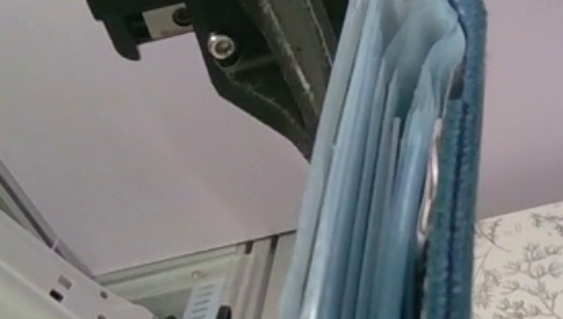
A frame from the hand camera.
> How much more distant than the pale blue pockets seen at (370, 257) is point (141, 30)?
12.2 cm
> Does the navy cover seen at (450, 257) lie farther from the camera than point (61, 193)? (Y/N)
N
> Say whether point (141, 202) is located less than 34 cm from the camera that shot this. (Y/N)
N
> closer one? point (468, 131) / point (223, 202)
Point (468, 131)
